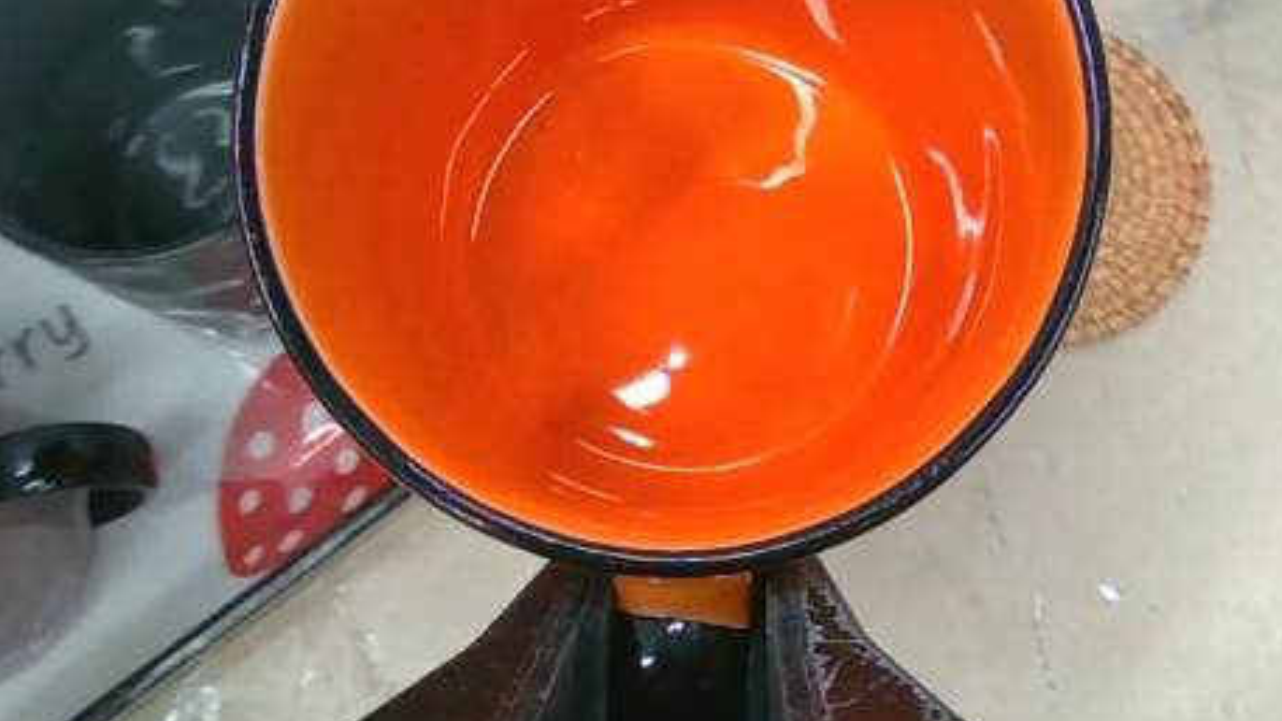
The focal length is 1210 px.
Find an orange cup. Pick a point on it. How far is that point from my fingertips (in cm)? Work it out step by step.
Where the fingertips would meet: at (692, 569), depth ≈ 14.8 cm
Orange cup: at (674, 130), depth ≈ 15.1 cm
Forward = object depth − fingertip depth = 15.1 − 14.8 = 0.3 cm
Right of the fingertips ≈ -0.2 cm
Down from the fingertips ≈ -5.4 cm
Distance = √(forward² + right² + down²) = √(0.3² + (-0.2)² + (-5.4)²) = 5.4 cm
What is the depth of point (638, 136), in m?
0.151
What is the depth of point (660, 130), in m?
0.151
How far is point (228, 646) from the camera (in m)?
0.335
